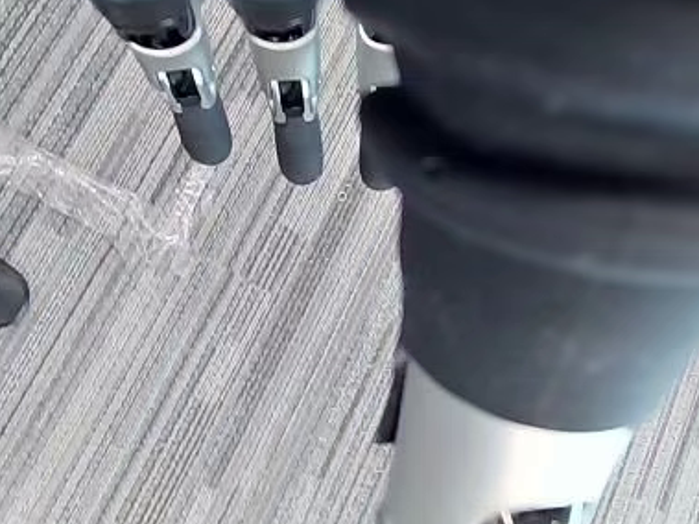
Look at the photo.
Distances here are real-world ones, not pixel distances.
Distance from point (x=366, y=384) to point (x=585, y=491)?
65.4 centimeters
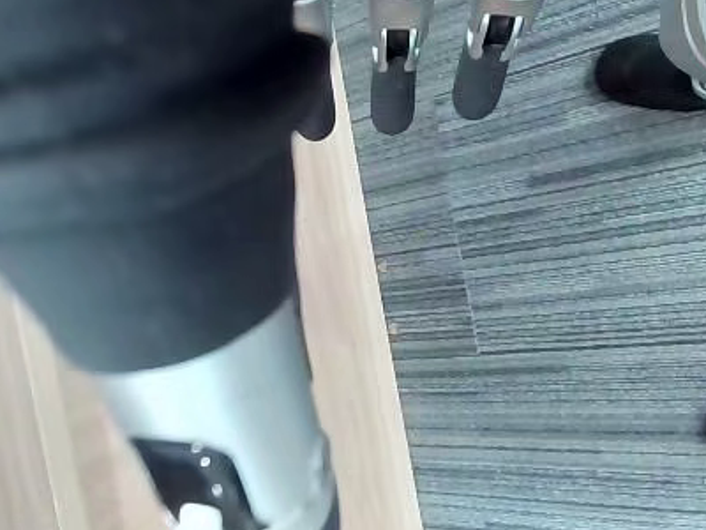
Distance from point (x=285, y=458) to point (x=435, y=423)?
67.4 centimeters
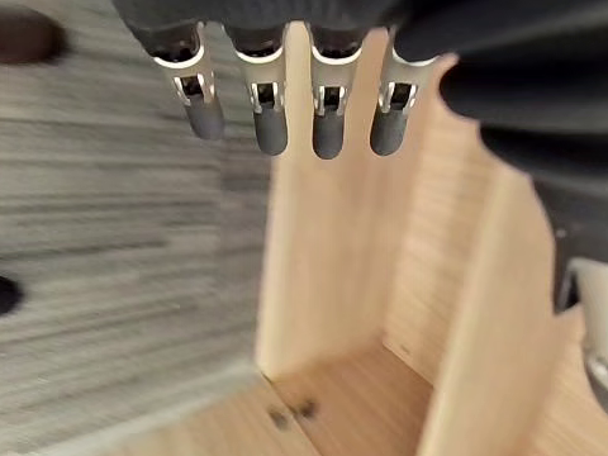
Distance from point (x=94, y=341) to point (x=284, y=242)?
38.1 centimeters
